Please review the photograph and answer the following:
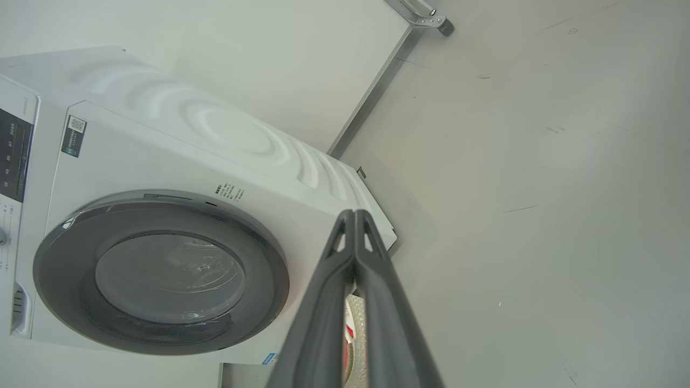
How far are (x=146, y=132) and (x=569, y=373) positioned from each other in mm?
717

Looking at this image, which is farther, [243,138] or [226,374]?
[226,374]

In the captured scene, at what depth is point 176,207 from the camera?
1.439 feet

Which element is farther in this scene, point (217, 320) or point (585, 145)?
point (217, 320)

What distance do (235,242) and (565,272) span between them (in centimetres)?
56.1

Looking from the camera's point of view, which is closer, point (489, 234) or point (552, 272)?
point (552, 272)

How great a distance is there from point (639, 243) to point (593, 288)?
3.25 inches

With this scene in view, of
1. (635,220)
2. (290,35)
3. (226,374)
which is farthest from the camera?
(226,374)

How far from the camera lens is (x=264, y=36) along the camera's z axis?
2.626ft

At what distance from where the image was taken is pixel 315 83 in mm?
920

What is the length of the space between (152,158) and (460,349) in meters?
0.632

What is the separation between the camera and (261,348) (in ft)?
2.367

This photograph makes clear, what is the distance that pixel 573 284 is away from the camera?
0.381 m

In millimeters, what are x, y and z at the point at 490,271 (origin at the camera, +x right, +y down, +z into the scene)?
(279, 109, 497)

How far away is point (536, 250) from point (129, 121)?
2.314 feet

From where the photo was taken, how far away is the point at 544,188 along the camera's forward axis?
18.78 inches

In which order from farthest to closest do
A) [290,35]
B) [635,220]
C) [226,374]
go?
[226,374] > [290,35] > [635,220]

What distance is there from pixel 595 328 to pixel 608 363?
0.142ft

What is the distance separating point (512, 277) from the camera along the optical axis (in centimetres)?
45.9

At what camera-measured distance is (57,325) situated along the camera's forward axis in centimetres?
52.2

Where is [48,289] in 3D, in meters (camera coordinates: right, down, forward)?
(-0.524, 0.133, 0.442)

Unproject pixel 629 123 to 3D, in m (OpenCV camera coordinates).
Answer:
(0.460, -0.147, 0.399)

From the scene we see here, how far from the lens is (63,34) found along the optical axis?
645 mm
